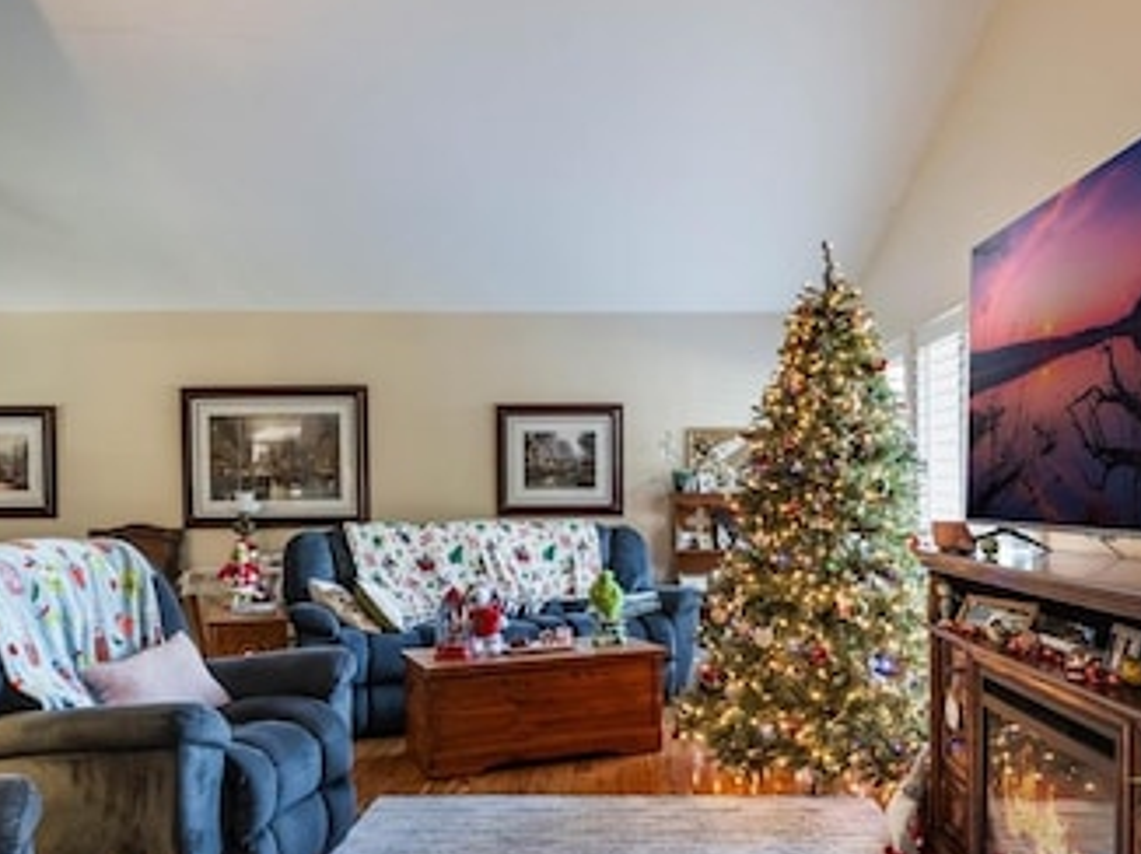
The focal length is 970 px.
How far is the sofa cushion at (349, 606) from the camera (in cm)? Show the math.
Edge pixels: (311, 580), (380, 632)
Actual span ≈ 48.0 cm
Span in pixels = √((380 − 311)² + (632 − 580)²) = 86 px
Depth = focal length × actual span / span in pixels = 970 × 48.0 / 86 = 541.4 cm
